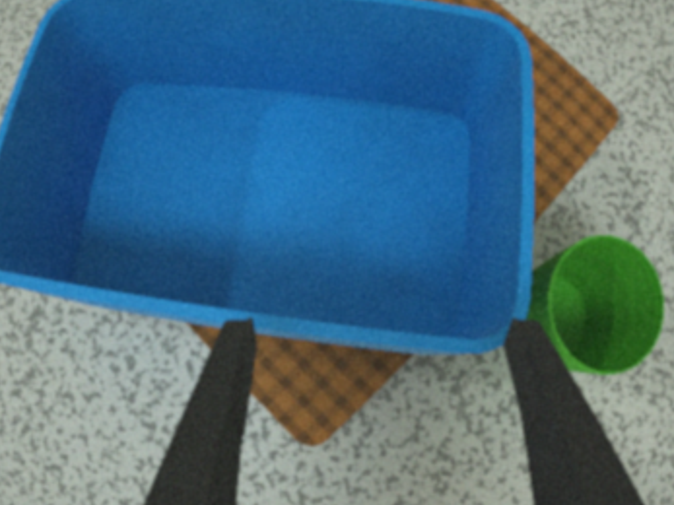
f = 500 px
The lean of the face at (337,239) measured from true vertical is 90°.
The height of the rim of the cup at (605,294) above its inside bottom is 6 cm.
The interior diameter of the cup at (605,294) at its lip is 5 cm.
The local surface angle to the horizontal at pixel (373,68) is 90°.
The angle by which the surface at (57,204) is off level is 90°.
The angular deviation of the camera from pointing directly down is 12°.
